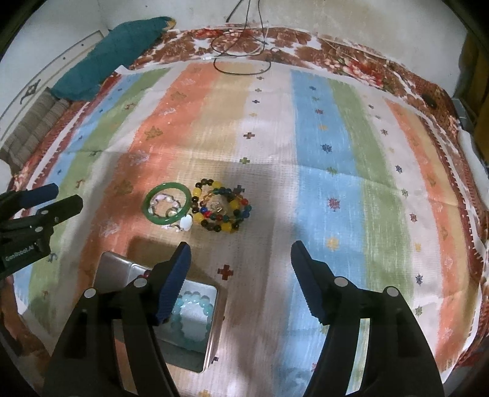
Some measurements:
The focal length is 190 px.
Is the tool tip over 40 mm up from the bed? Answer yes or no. Yes.
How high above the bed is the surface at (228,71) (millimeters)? 0 mm.
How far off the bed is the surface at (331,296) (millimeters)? 152 mm.
